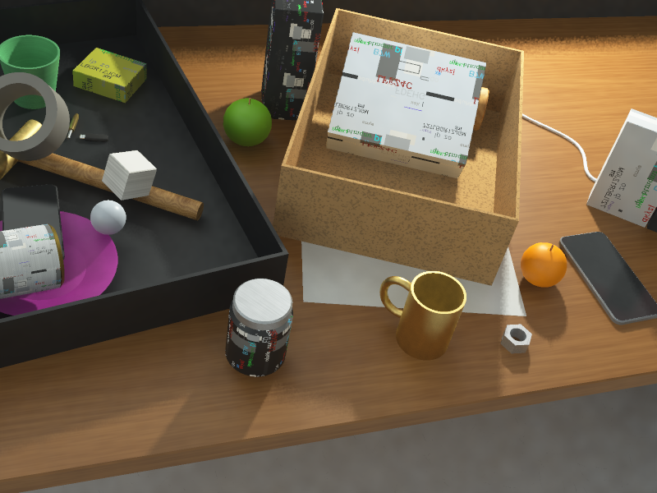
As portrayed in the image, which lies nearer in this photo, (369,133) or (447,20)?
(369,133)

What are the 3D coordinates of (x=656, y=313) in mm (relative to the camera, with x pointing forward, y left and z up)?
(1144, -434, -89)

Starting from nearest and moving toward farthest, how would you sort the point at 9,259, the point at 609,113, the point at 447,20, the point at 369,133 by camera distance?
the point at 9,259 < the point at 369,133 < the point at 609,113 < the point at 447,20

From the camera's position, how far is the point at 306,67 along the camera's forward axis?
126.5 cm

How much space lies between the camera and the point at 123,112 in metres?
1.28

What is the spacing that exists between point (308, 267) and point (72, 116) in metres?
0.43

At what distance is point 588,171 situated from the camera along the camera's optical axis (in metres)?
1.34

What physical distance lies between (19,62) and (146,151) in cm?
23.6

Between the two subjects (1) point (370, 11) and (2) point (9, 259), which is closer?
(2) point (9, 259)

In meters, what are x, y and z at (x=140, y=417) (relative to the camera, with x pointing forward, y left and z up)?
(0.928, 0.202, -0.184)

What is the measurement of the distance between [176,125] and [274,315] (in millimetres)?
464

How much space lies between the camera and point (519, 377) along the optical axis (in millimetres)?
1044

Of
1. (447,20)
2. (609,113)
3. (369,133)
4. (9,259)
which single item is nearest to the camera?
(9,259)

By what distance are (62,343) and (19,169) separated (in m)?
0.32

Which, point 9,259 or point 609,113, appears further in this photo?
point 609,113

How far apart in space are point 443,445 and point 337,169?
71.7 cm

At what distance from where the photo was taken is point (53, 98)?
3.612ft

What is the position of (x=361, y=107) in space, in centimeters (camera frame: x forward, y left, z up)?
(124.4, -4.8, 20.0)

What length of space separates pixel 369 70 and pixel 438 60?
0.339 feet

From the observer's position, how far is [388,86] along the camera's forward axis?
1.25m

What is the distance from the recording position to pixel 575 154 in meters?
1.38

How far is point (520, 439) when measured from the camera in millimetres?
1756

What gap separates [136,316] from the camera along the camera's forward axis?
0.99m
